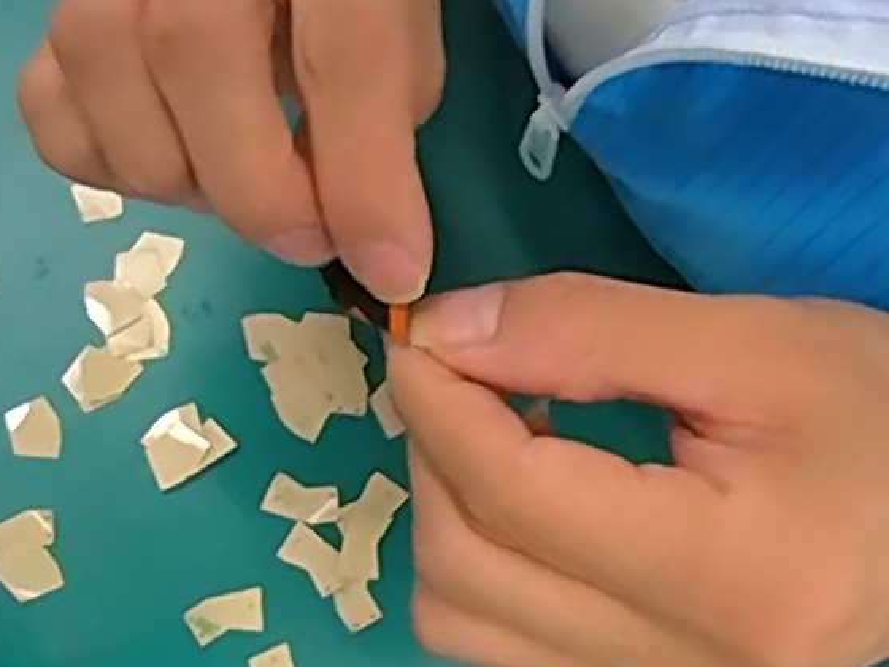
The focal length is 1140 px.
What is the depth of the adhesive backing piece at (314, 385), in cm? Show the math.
Edges: (255, 314), (314, 443)
Real size ≈ 4.1 cm
Size in the image = √((314 − 255)² + (443 − 314)²) = 142 px
Depth = focal length × real size / size in the image = 1140 × 4.1 / 142 = 32.9 cm
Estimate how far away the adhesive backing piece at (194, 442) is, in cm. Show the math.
Edges: (154, 481), (225, 429)
Real size ≈ 2.5 cm
Size in the image = √((225 − 154)² + (481 − 429)²) = 88 px
Depth = focal length × real size / size in the image = 1140 × 2.5 / 88 = 32.4 cm
